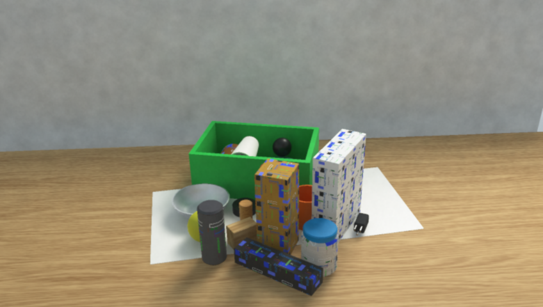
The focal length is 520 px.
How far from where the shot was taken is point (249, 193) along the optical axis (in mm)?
1298

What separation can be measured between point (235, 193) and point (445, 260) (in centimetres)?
51.8

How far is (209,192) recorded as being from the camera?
4.274ft

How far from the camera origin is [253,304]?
988mm

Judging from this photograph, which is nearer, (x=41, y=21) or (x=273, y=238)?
(x=273, y=238)

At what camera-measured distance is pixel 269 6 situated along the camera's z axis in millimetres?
1529

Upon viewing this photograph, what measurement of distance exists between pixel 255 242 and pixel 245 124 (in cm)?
43.0

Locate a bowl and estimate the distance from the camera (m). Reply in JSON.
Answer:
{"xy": [197, 196], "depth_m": 1.300}

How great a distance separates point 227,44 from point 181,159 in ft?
1.241

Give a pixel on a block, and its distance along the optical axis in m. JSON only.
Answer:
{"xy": [241, 231], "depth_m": 1.116}

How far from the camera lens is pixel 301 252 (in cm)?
105.3

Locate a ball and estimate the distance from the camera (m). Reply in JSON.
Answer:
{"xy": [282, 147], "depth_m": 1.373}

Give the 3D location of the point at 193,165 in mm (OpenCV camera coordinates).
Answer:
(-195, 29, 1291)

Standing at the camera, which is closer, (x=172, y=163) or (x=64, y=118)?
(x=172, y=163)

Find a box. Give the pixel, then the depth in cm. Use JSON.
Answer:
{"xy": [339, 180], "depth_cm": 105.7}

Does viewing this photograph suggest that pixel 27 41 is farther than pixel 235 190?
Yes

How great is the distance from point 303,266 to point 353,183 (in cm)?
23.4

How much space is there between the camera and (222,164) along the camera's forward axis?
4.178 feet

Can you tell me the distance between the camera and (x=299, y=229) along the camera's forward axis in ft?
3.912

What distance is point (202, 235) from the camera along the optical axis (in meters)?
1.057

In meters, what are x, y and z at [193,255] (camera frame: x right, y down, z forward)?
(-0.169, 0.220, 1.118)
